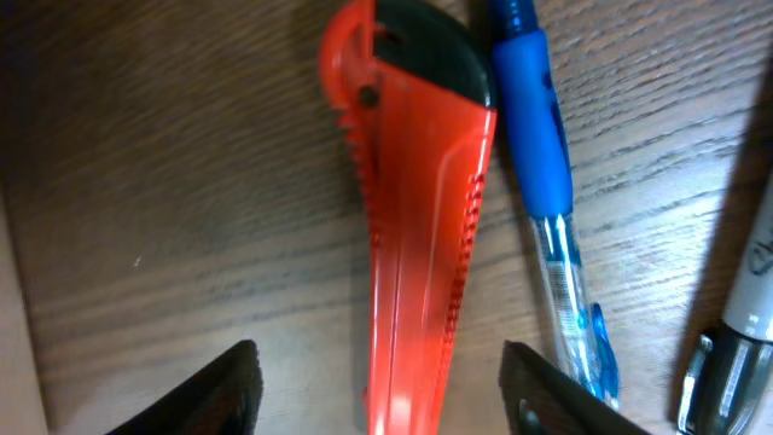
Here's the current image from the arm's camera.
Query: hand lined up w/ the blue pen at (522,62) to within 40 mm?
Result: No.
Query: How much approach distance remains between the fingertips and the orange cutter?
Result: About 12 mm.
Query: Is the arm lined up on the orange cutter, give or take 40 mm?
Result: No.
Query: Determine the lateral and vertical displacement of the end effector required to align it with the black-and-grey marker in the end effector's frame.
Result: 94 mm to the right, 11 mm down.
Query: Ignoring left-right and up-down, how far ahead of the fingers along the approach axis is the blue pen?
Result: About 16 mm.
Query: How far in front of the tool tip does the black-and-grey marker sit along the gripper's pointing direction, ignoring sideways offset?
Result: About 7 mm.
